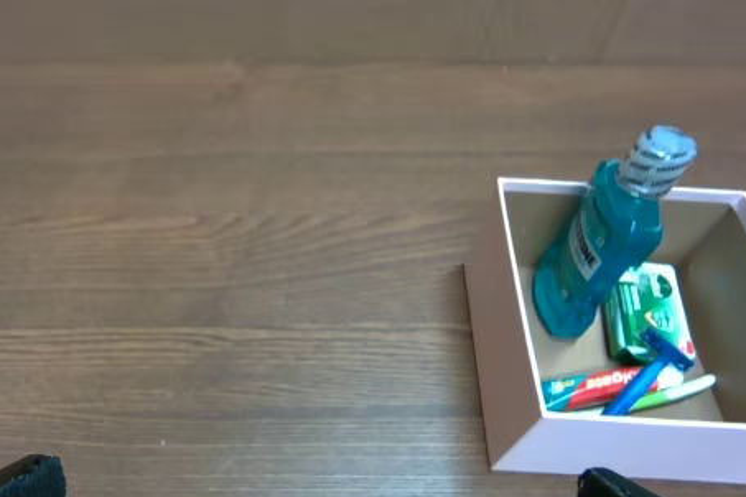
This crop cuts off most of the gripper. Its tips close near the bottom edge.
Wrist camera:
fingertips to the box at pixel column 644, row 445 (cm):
30.1
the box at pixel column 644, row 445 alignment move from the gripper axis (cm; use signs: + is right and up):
[19.6, -14.6]
